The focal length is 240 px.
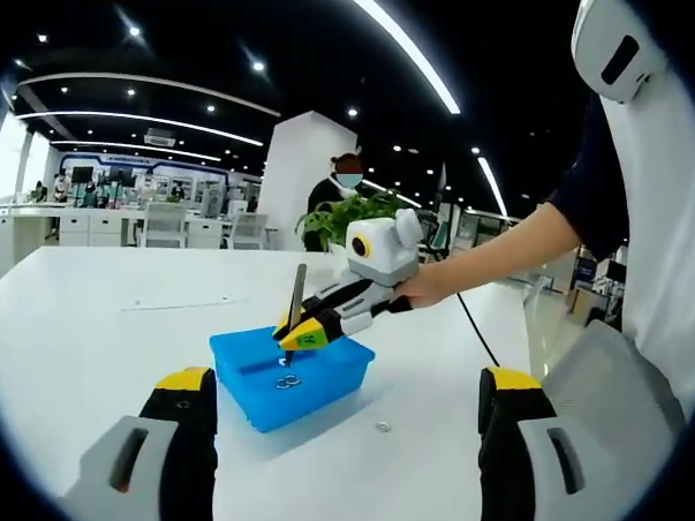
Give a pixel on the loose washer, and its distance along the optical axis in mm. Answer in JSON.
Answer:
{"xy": [384, 425], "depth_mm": 217}

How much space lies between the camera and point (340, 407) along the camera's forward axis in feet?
0.789

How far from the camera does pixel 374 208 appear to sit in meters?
0.796

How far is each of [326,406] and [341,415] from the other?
21 millimetres

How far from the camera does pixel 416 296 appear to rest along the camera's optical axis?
0.292 meters

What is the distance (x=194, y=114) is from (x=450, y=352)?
5377 millimetres

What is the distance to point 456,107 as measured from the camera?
218.6 cm

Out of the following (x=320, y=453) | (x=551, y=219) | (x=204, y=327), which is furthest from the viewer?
(x=204, y=327)

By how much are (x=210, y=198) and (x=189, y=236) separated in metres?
1.018

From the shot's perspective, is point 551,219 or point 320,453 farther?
point 551,219

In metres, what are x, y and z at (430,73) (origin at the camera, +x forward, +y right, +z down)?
(1.710, 0.793, -1.788)

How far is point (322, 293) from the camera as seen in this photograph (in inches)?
11.33

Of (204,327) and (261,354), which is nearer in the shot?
(261,354)

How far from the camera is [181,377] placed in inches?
3.04

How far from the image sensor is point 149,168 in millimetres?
4045

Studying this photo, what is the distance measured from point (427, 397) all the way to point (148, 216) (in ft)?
8.284

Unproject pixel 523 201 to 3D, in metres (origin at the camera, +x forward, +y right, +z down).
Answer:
(4.428, 4.079, -1.381)

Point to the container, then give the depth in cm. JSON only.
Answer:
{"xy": [319, 393], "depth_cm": 22.3}

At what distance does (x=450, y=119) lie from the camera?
9.795ft
